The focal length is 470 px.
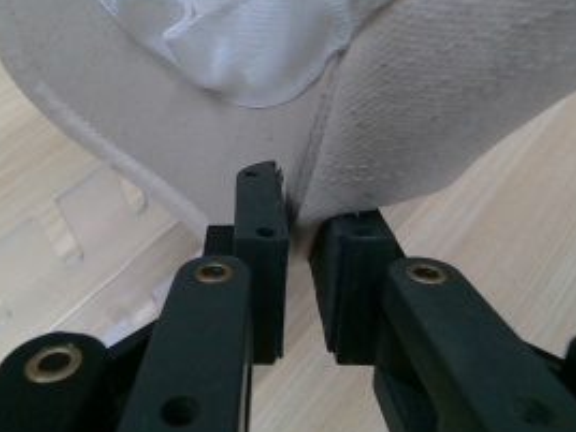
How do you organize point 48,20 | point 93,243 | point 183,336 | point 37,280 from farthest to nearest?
point 93,243, point 37,280, point 48,20, point 183,336

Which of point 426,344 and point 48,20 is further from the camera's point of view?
point 48,20

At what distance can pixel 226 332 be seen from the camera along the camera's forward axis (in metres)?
0.063

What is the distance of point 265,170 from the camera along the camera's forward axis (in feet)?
0.377

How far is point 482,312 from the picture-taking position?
69 millimetres

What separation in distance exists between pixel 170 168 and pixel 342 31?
0.112 m

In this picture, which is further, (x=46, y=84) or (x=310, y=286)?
(x=310, y=286)

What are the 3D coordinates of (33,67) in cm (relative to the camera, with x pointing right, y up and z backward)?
(-9.5, 5.5, -16.6)

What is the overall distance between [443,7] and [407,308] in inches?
1.74

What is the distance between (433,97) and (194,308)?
51 millimetres

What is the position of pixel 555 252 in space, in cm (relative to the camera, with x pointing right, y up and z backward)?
(13.6, -1.8, -24.4)

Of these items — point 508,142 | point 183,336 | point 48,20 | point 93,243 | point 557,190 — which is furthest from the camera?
point 508,142

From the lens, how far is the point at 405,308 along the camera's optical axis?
72mm

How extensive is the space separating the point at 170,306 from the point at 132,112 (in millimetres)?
121

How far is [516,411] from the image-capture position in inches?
2.06

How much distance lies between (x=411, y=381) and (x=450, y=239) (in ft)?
0.603

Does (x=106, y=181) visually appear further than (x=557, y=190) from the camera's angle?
No

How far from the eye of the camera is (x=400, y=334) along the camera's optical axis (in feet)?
0.243

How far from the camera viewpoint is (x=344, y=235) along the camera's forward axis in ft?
0.284

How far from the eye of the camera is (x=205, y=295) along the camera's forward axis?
0.070 metres

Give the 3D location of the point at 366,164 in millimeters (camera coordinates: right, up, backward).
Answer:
(15, 10, -88)

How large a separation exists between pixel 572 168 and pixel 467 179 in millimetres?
61

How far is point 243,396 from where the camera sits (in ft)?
0.187
